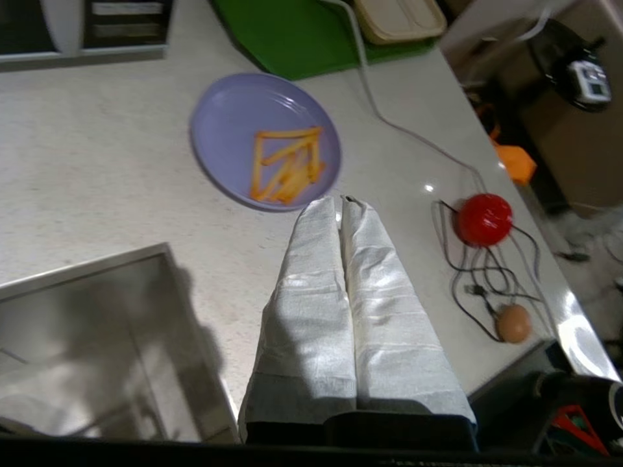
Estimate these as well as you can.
Prompt: what depth is the spot at <538, 329> at
Response: 26.4 in

Prompt: what depth is the spot at <73, 268> at
Response: 15.9 in

Prompt: what depth is the spot at <404, 87> at
Response: 27.6 in

Prompt: what depth is the spot at <232, 131> at
Response: 20.6 in

Prompt: what depth is the spot at <561, 363> at
Response: 26.7 in

Prompt: what depth is the spot at <111, 200> at
Response: 17.3 in

Prompt: Estimate how far from the lens the spot at <425, 113> is.
Response: 27.6 in

